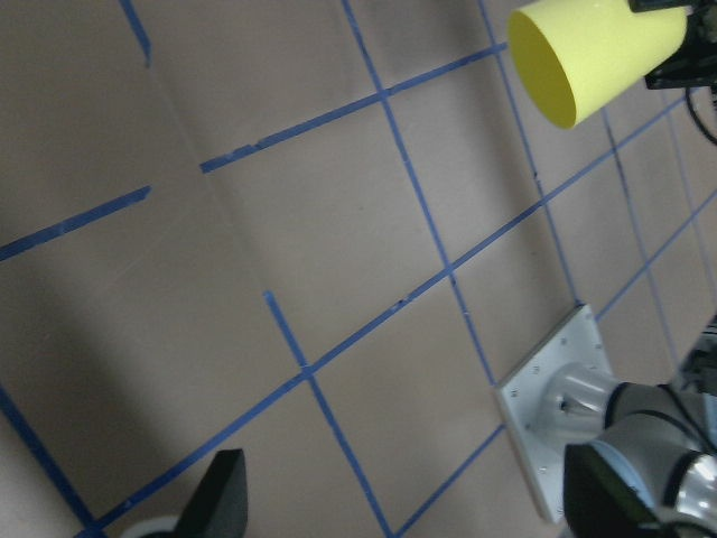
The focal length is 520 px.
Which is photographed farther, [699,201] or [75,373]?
[699,201]

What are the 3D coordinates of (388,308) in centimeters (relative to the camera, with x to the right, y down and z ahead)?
(3.3, 4.6, 63.7)

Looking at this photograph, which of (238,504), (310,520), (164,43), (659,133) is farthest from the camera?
(659,133)

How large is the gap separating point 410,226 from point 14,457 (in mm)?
466

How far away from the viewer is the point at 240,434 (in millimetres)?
526

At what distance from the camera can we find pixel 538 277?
81.0cm

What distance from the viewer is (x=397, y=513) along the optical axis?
2.117ft

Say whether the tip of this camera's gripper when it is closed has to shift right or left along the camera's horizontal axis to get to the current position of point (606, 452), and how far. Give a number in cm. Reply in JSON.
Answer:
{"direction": "right", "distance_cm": 27.0}

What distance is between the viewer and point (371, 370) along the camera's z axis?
622 mm

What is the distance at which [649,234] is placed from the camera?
101.6 centimetres

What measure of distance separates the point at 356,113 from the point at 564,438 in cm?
56.0

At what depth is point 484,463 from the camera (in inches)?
29.10

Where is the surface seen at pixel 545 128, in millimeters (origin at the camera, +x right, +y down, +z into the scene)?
(289, -225, 820)

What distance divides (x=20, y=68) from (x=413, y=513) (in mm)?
632

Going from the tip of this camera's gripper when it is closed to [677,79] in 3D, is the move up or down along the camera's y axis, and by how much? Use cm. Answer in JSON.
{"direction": "up", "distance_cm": 19.9}

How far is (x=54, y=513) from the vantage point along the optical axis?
43.1 centimetres

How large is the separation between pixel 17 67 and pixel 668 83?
50.6 cm

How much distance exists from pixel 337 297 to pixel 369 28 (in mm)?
321

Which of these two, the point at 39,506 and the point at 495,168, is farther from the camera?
the point at 495,168

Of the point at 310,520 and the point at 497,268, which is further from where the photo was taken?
the point at 497,268

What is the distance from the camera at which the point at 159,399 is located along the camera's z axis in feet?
1.574

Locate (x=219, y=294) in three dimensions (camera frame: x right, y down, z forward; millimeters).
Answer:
(-140, 23, 512)

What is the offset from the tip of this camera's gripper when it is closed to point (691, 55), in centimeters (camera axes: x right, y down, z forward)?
(21.7, -20.7, 19.9)

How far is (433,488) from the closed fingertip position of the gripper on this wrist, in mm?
575

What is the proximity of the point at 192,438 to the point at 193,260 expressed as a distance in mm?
171

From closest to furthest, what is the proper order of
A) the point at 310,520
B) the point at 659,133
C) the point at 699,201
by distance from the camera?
the point at 310,520 < the point at 659,133 < the point at 699,201

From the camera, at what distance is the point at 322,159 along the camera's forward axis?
0.580 meters
